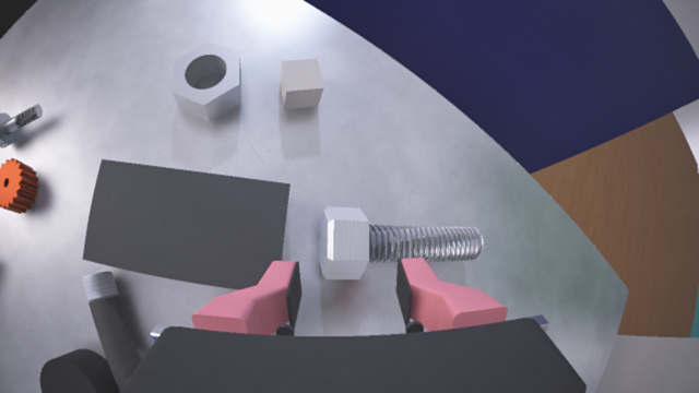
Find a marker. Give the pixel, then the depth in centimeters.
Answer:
[111, 325], 11.2 centimeters

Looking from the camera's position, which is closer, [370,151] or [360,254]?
[360,254]

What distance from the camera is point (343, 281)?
0.163 meters

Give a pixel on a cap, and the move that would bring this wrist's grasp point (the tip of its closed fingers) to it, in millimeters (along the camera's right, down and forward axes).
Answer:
(78, 373), offset (-132, 54, -32)

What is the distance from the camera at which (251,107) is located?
0.172 m

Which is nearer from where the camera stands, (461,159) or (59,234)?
(59,234)

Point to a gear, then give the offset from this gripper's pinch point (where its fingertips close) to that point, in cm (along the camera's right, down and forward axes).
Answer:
(18, 186), offset (-19.4, -3.9, -1.8)

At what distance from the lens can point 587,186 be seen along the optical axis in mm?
1545

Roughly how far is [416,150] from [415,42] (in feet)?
1.354

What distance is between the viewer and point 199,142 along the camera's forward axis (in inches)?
6.30

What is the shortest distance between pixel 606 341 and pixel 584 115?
14.45 inches

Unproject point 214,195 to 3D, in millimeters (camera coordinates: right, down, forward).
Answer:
(-60, 0, 130)

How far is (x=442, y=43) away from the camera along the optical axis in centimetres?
47.6

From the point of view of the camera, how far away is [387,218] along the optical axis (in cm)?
17.7

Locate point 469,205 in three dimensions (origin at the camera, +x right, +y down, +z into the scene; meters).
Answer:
(0.078, 0.006, 0.193)

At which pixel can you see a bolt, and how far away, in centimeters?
[387, 242], 14.8 centimeters

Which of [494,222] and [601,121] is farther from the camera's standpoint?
[601,121]

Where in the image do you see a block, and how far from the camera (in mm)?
(186,224), 124 mm

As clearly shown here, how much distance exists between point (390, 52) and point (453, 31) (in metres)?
0.156

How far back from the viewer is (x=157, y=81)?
161mm

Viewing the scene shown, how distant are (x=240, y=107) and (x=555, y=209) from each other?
24.5 centimetres

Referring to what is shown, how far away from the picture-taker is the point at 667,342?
9.36 inches
